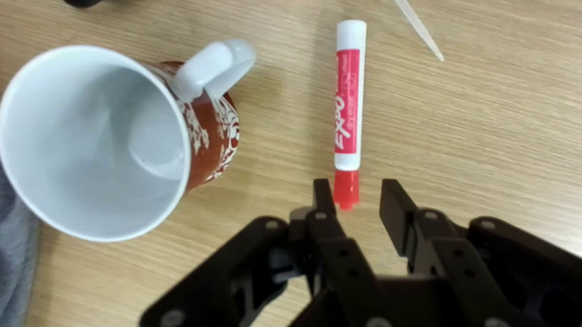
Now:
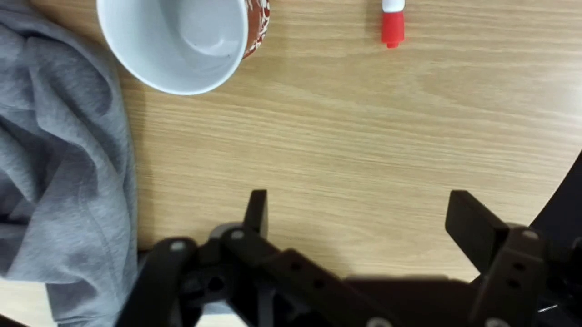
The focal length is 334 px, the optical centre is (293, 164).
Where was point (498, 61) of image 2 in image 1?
hidden
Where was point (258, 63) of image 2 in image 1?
[214, 193]
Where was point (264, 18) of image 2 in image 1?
[230, 149]
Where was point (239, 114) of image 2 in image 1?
[180, 246]
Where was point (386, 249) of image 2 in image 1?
out of view
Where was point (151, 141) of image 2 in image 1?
[61, 258]
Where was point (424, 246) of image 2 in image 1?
out of view
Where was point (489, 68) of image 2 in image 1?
hidden
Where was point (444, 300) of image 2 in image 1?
on the gripper
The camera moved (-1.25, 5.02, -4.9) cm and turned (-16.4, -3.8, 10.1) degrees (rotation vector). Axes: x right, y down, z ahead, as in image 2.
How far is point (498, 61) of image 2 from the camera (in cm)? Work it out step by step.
In image 1: hidden, so can't triangulate
Depth ≈ 28.1 cm
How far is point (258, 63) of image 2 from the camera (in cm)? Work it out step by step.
In image 1: (214, 193)
Lens distortion: small
Without the rotation = (214, 193) rotated by (16.4, 3.8, -10.1) degrees = (234, 109)
Disparity in y = 109 − 63 = 46 px
Pixels from centre = 109 − 164 = -55 px
Depth = (focal length × move down − pixels from centre × move ahead) / disparity = (334 × 5.02 − (-55) × (-4.9)) / 46 = (1676.68 − 269.5) / 46 = 1407.18 / 46 = 30.6 cm
